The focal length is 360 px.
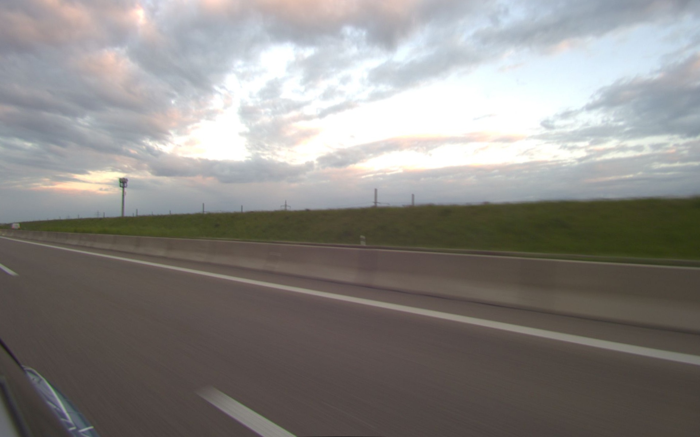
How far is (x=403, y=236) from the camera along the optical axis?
108 ft

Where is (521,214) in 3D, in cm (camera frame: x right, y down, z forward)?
(1406, -24, 2886)

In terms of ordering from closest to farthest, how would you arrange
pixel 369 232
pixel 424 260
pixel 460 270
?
1. pixel 460 270
2. pixel 424 260
3. pixel 369 232

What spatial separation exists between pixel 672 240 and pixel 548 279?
21935 mm

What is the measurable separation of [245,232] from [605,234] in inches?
1611

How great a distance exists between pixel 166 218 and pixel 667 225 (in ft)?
260

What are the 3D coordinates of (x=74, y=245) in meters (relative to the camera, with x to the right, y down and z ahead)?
(-18.39, 1.91, 24.75)

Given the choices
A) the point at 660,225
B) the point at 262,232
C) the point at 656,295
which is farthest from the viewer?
the point at 262,232

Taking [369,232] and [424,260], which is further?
[369,232]

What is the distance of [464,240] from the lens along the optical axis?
2886 cm

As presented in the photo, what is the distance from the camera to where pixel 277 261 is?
33.9 ft

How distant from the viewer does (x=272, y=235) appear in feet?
149

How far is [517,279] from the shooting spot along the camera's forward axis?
6.10 metres

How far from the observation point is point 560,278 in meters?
5.69

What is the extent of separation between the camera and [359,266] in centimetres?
832

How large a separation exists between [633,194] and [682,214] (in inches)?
169

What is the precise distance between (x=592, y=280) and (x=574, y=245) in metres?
21.6

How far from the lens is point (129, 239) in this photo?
59.7ft

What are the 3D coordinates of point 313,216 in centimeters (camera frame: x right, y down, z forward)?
(-394, -14, 4613)

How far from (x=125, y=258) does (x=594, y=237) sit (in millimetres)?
26905

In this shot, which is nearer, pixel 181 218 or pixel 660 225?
pixel 660 225

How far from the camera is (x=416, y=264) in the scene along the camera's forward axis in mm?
7388
